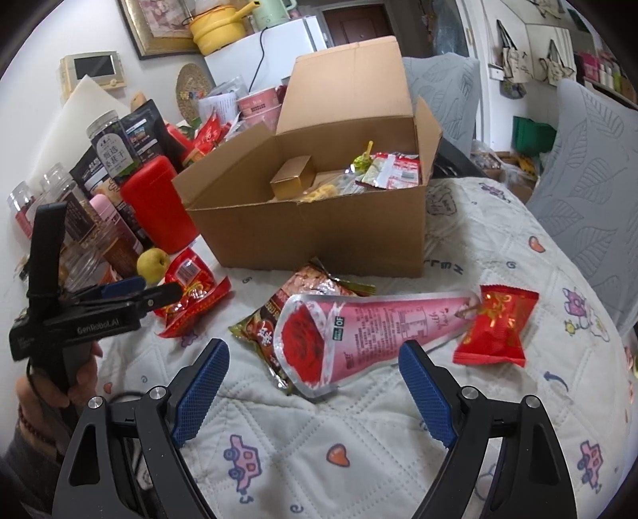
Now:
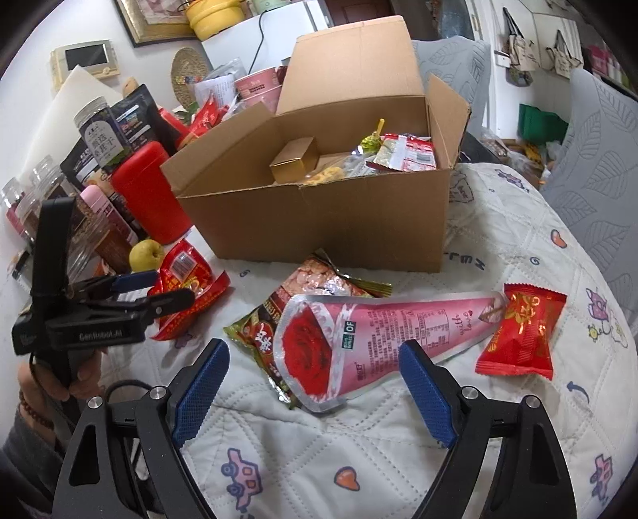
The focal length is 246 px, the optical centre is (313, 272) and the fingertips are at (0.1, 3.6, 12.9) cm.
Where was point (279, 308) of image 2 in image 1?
[279, 307]
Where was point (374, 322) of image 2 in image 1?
[360, 317]
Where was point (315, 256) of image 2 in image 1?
[310, 263]
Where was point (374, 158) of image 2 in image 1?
[362, 177]
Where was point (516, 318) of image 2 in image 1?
[488, 313]
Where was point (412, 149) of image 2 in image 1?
[399, 167]
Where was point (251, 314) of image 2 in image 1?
[253, 314]
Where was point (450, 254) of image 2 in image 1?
[431, 261]
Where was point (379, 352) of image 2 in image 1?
[365, 343]
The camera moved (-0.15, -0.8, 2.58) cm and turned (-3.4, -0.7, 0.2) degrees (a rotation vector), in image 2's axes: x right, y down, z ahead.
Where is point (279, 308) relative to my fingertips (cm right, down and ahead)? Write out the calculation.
In image 1: (279, 307)
Lens distortion: small
Without the rotation = (279, 307) rotated by (3.4, 0.7, -0.2) degrees = (282, 292)
Shift in y = 292 - 308 = -16 px
Pixels from centre = 292 - 272 = 20 px
Depth = (focal length * move down - pixels from centre * move ahead) / shift = (246 * (-0.8) - 20 * 2.58) / (-16) = (-196.8 - 51.6) / (-16) = -248.4 / (-16) = 15.5 cm
Right of the camera = (x - centre x) * depth / focal length = (279 - 313) * 15.5 / 246 = -2.1 cm
Down from the camera = (y - centre y) * depth / focal length = (308 - 272) * 15.5 / 246 = 2.3 cm
From the fingertips = (right, down, depth) - fingertips = (-2.1, 2.3, 15.5) - (0.1, 3.6, 12.9) = (-2.2, -1.3, 2.6) cm
Between the fingers? no
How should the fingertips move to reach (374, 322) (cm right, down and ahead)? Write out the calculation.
In image 1: (360, 317)
Lens distortion: small
Without the rotation = (360, 317) rotated by (3.4, 0.7, -0.2) degrees = (363, 302)
Shift in y = 302 - 322 = -20 px
Pixels from centre = 302 - 272 = 30 px
Depth = (focal length * move down - pixels from centre * move ahead) / shift = (246 * (-0.8) - 30 * 2.58) / (-20) = (-196.8 - 77.4) / (-20) = -274.2 / (-20) = 13.7 cm
Right of the camera ~ 3.5 cm
Down from the camera ~ 2.9 cm
From the fingertips = (right, down, depth) - fingertips = (3.5, 2.9, 13.7) - (0.1, 3.6, 12.9) = (3.4, -0.7, 0.8) cm
Between the fingers? maybe
